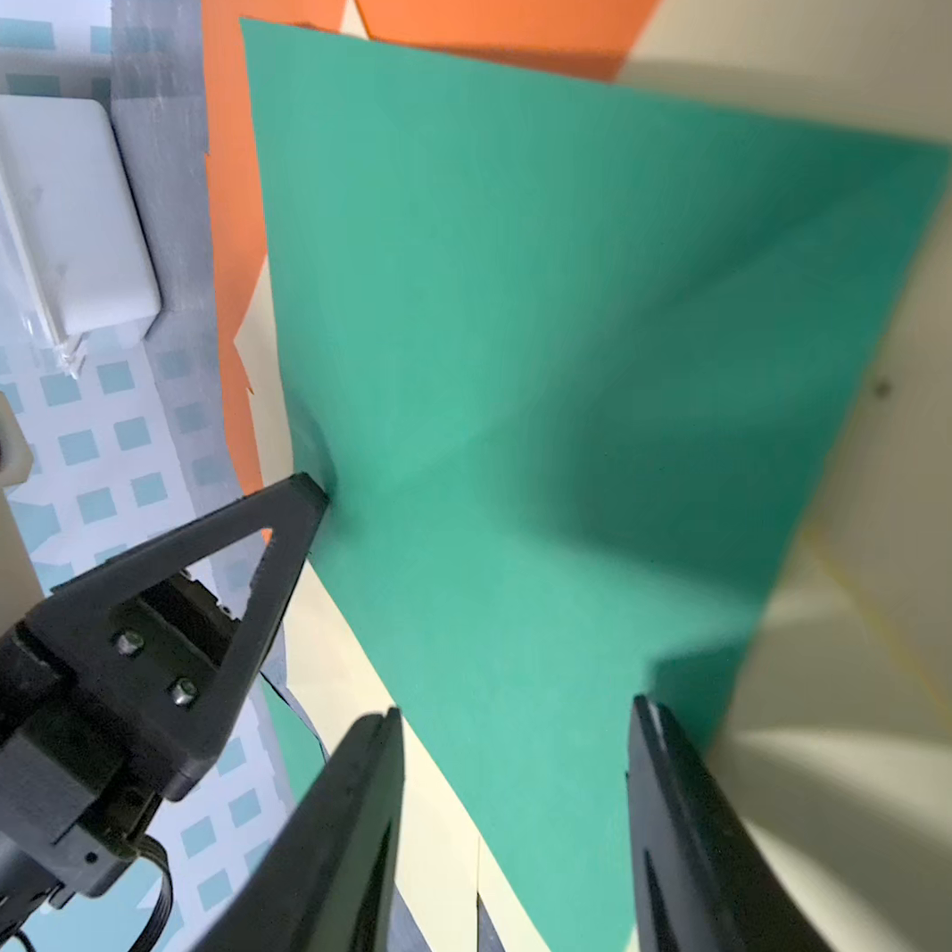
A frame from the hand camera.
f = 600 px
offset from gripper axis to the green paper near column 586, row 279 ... 11 mm to the right and 66 mm up
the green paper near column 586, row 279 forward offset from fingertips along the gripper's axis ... 23 mm
